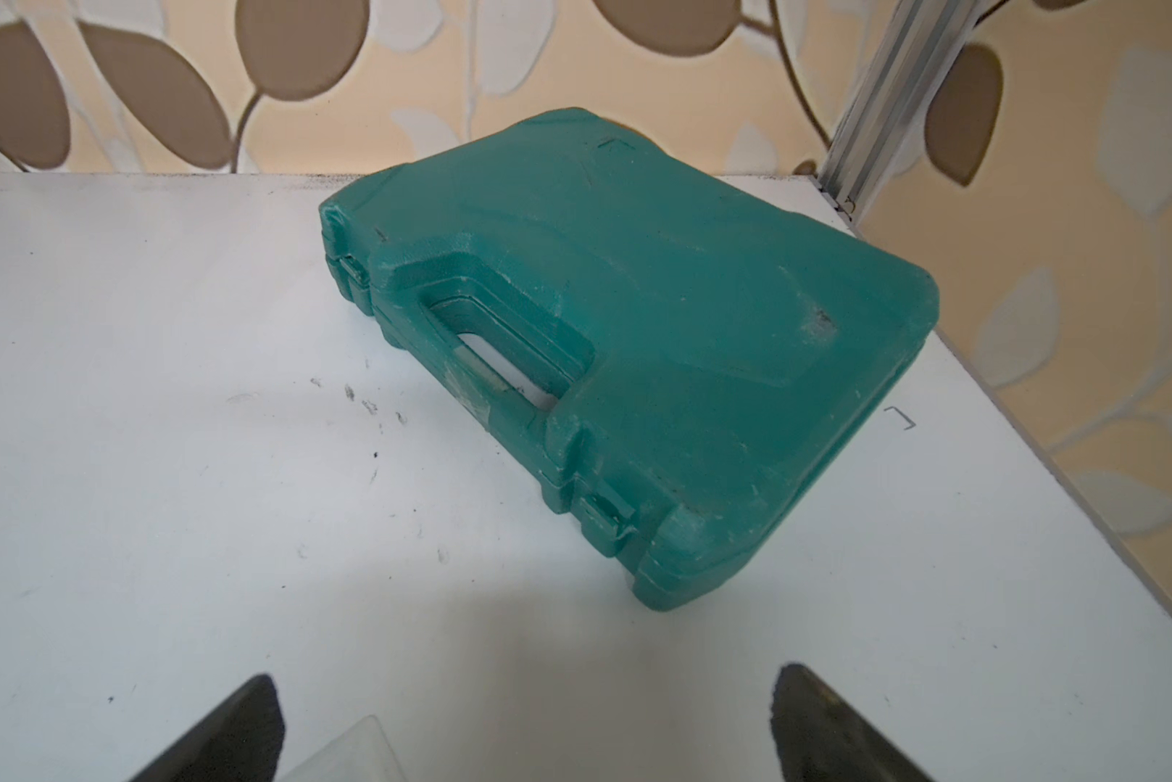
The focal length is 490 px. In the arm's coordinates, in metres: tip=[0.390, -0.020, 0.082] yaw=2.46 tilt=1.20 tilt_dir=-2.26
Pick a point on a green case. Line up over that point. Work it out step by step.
Green case: at (717, 331)
Spot straight below the gripper: (515, 774)
Error right in the picture ≈ 0.076 m
Error up in the picture ≈ 0.126 m
Picture right, in the arm's axes = (cos(yaw), sin(yaw)) = (cos(2.46), sin(2.46)) = (-0.777, 0.630)
Picture up, in the arm's axes = (-sin(yaw), cos(yaw)) = (-0.630, -0.777)
Move = error right × picture right + error up × picture up = 0.076 × (-0.777, 0.630) + 0.126 × (-0.630, -0.777) = (-0.138, -0.050) m
New position = tip + move = (0.390, -0.020) + (-0.138, -0.050) = (0.252, -0.070) m
Distance to move = √((-0.138)² + (-0.050)²) = 0.147 m
Lined up already (within 0.02 m)? 0.147 ≥ 0.02, so no
